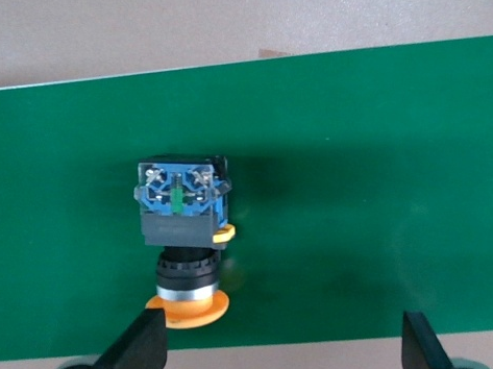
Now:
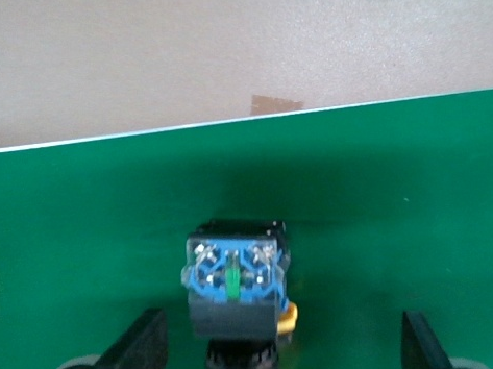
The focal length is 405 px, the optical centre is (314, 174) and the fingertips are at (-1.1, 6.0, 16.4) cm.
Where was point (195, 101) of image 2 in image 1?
[207, 53]
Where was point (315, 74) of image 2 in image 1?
[315, 31]
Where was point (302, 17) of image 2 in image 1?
out of view
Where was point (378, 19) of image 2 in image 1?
out of view
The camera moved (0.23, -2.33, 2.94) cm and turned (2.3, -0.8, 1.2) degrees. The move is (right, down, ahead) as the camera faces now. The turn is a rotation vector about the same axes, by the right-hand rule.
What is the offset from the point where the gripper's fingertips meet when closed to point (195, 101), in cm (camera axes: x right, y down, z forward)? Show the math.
In image 1: (207, 53)
Lens distortion: small
Corrected for the turn = (207, 53) rotated by (-2.3, 0.8, -1.2) degrees = (212, 73)
Disparity in y = 73 - 101 = -28 px
Pixels from centre = 73 - 174 = -101 px
Depth = (focal length · move down - pixels from centre · move ahead) / disparity = (405 · (-2.33) - (-101) · 2.94) / (-28) = (-943.65 - (-296.94)) / (-28) = -646.71 / (-28) = 23.1 cm
Right of the camera = (x - centre x) · depth / focal length = (195 - 314) · 23.1 / 405 = -6.8 cm
Down from the camera = (y - centre y) · depth / focal length = (101 - 174) · 23.1 / 405 = -4.2 cm
From the fingertips = (right, down, depth) - fingertips = (-6.8, -4.2, 23.1) - (-1.1, 6.0, 16.4) = (-5.7, -10.2, 6.7) cm
Would closing now pinch that exact spot? no
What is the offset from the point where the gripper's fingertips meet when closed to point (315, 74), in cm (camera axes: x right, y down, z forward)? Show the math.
In image 1: (315, 31)
Lens distortion: small
Corrected for the turn = (315, 31) rotated by (-2.3, 0.8, -1.2) degrees = (318, 49)
Disparity in y = 49 - 74 = -25 px
Pixels from centre = 49 - 174 = -125 px
Depth = (focal length · move down - pixels from centre · move ahead) / disparity = (405 · (-2.33) - (-125) · 2.94) / (-25) = (-943.65 - (-367.5)) / (-25) = -576.15 / (-25) = 23.0 cm
Right of the camera = (x - centre x) · depth / focal length = (315 - 314) · 23.0 / 405 = 0.1 cm
Down from the camera = (y - centre y) · depth / focal length = (74 - 174) · 23.0 / 405 = -5.7 cm
From the fingertips = (right, down, depth) - fingertips = (0.1, -5.7, 23.0) - (-1.1, 6.0, 16.4) = (1.2, -11.7, 6.6) cm
Would closing now pinch that exact spot? no
